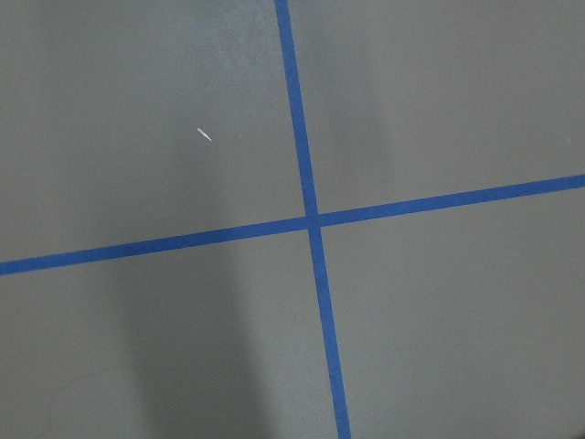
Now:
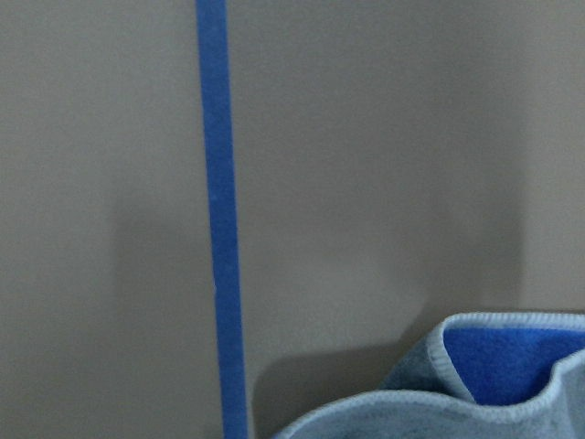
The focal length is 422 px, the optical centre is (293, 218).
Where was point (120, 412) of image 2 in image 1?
out of view
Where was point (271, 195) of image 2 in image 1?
[363, 414]
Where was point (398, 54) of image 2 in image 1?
[412, 344]
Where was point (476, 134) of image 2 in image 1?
[455, 374]
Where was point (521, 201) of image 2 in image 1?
[483, 402]
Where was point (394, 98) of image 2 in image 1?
[414, 363]
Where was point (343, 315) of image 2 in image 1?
out of view
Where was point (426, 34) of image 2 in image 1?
[423, 334]
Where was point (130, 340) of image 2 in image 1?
out of view
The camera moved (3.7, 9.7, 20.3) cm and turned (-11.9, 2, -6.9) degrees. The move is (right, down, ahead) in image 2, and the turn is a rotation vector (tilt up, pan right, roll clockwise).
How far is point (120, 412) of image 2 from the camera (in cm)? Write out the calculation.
Same point in image 1: out of view, so can't triangulate
Depth ≈ 17.5 cm
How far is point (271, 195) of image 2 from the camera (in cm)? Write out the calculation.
Same point in image 1: (363, 414)
Lens distortion: small
Without the rotation = (363, 414) rotated by (11.9, -2, 6.9) degrees = (326, 321)
Disparity in y = 321 − 195 = 126 px
Pixels from centre = 321 − 218 = 103 px
Depth = (focal length × move down − pixels from centre × move ahead) / disparity = (422 × 9.7 − 103 × 20.3) / 126 = (4093.4 − 2090.9) / 126 = 2002.5 / 126 = 15.9 cm
